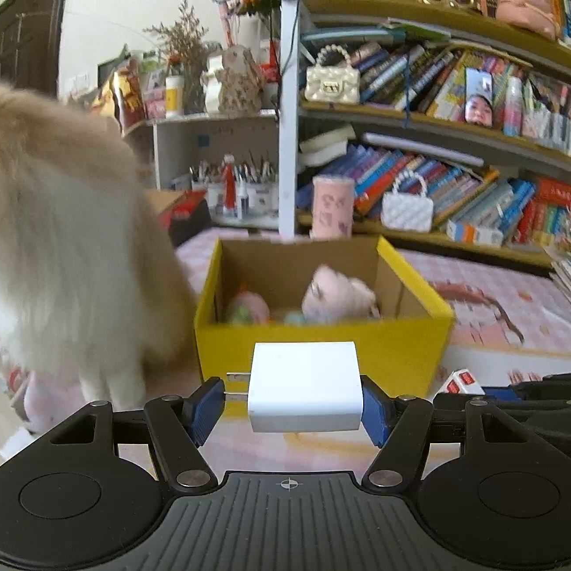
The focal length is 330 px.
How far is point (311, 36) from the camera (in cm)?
58.4
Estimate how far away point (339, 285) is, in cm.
43.1
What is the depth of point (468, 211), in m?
0.755
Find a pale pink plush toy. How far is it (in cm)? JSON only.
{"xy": [334, 298], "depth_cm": 42.1}
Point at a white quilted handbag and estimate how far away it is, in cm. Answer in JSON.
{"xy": [332, 84], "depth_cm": 62.2}
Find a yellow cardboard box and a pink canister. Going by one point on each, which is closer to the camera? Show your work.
Yellow cardboard box: pixel (400, 348), depth ≈ 29.8 cm
Pink canister: pixel (332, 209), depth ≈ 65.6 cm
Comparison: 29.8 < 65.6
Answer: yellow cardboard box
